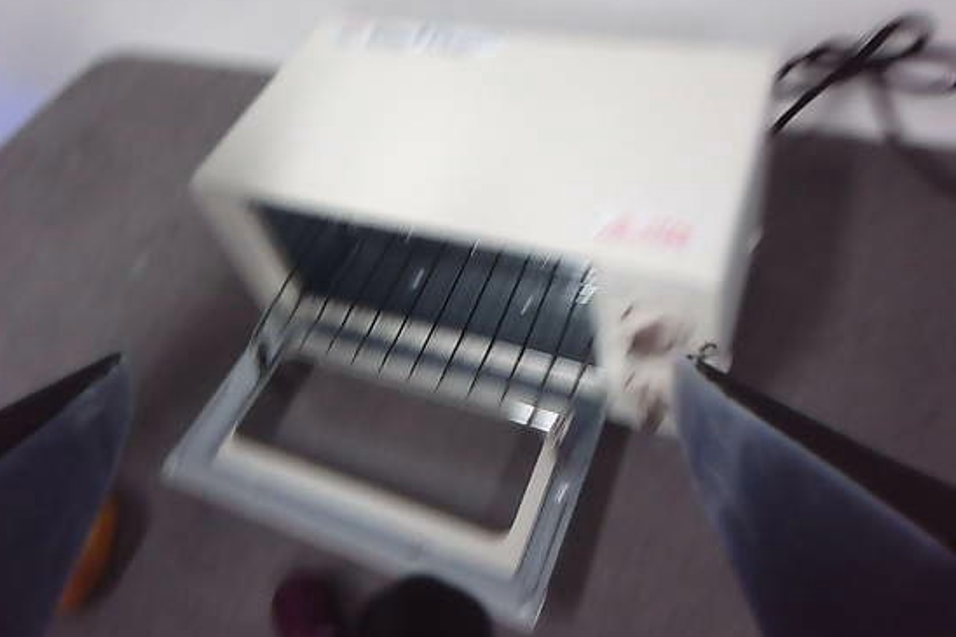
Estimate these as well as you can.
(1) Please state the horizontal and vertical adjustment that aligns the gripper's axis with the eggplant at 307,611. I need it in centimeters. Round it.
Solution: left 7 cm, down 35 cm
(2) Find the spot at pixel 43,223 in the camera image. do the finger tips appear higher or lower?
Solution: lower
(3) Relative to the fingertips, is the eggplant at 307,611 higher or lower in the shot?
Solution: lower
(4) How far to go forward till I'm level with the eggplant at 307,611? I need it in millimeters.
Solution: 273 mm
